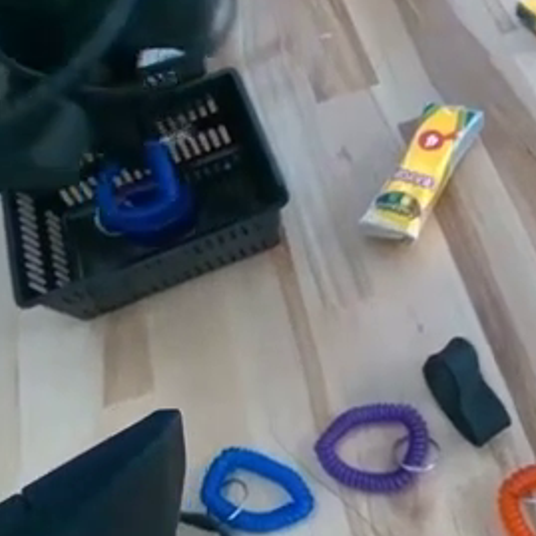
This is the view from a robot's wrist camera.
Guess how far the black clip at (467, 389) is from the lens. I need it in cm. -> 30.5
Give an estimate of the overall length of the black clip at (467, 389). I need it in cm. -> 4.9
